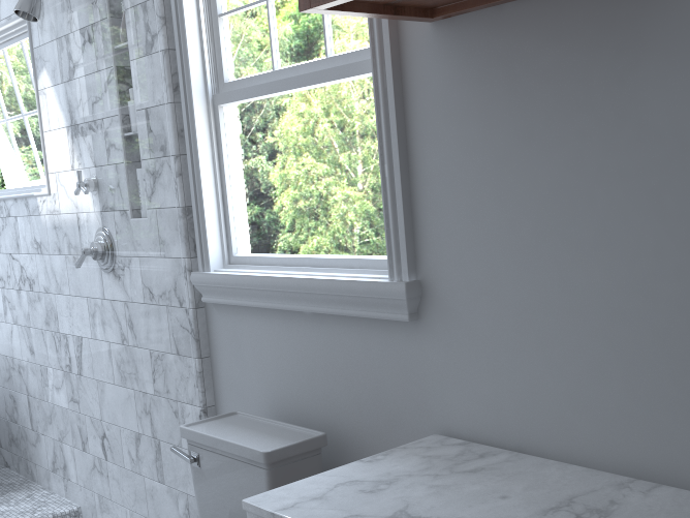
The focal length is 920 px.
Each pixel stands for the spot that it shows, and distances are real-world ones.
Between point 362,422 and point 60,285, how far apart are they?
3.92 m

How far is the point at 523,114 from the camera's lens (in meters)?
1.85

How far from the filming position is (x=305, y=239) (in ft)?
46.7

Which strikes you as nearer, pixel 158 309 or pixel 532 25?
pixel 532 25

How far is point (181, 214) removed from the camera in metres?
2.94

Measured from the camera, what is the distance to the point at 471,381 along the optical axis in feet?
6.77

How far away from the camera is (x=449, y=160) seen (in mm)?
2036

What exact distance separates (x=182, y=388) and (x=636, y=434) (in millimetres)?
4047

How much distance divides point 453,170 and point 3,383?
15.9 ft

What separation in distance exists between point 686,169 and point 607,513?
620mm

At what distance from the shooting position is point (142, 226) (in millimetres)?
5801

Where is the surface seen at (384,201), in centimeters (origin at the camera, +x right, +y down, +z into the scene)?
(10, -14, 219)

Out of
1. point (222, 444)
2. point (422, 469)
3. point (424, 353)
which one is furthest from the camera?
point (222, 444)

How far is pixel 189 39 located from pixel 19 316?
12.3 ft

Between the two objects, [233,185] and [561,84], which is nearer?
[561,84]

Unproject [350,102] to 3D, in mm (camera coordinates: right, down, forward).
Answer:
(96, -2409, 14259)

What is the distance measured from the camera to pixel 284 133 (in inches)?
568

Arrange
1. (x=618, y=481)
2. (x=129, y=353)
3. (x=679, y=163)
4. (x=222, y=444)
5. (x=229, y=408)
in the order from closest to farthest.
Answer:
(x=679, y=163)
(x=618, y=481)
(x=222, y=444)
(x=229, y=408)
(x=129, y=353)

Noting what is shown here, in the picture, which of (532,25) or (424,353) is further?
(424,353)

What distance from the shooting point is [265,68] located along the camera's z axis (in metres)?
14.7

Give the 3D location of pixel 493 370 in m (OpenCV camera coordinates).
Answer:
(0.33, 0.25, 2.01)

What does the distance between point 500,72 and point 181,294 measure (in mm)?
4006

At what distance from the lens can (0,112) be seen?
22.2 feet
